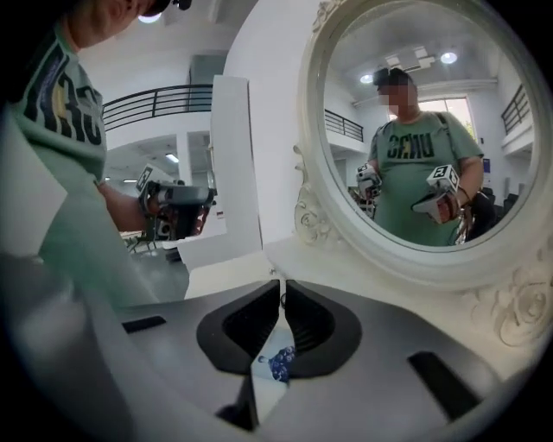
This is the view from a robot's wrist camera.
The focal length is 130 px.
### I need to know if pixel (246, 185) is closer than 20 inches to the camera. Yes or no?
no

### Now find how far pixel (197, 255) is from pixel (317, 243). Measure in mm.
roughly 832 millimetres

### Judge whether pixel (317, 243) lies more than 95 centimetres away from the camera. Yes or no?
no

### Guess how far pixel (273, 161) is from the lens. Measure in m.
roughly 0.603 metres

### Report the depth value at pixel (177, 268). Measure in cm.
roughly 178.6 centimetres

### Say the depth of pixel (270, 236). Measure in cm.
roughly 83.5 centimetres

